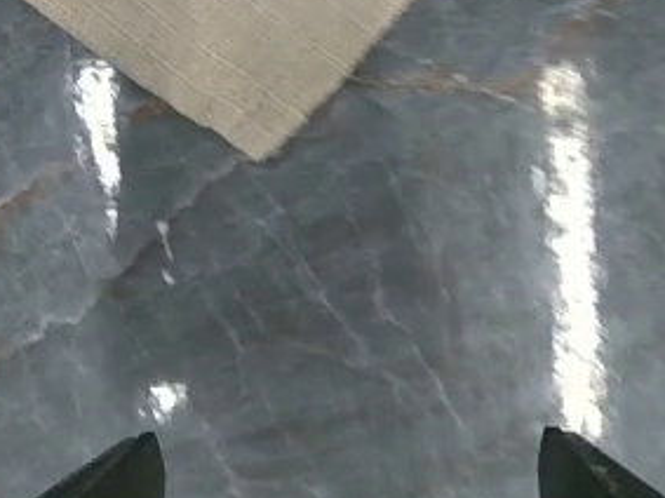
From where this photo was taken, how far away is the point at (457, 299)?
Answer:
roughly 17.6 centimeters
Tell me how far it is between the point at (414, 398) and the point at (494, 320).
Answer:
roughly 2.2 centimeters
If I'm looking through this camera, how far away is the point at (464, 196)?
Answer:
roughly 17.0 centimeters
